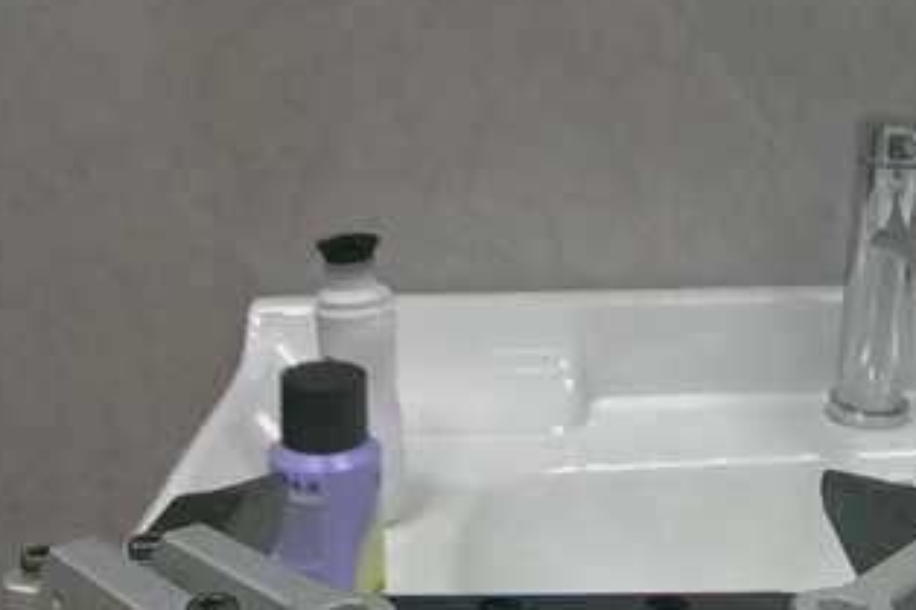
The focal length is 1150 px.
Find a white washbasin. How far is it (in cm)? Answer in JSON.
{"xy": [605, 442], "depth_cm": 68.2}
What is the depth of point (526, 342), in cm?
72.1
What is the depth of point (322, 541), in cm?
41.9
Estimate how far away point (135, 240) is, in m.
0.732
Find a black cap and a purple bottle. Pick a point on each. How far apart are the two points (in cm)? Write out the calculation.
Black cap: at (322, 392), depth ≈ 41.6 cm
Purple bottle: at (328, 456), depth ≈ 41.6 cm
Gap across the image ≈ 2.3 cm
Depth gap = 41.6 - 41.6 = 0.0 cm
Straight-line distance = √(gap across the image² + depth gap²) = √(2.3² + 0.0²) = 2.3 cm
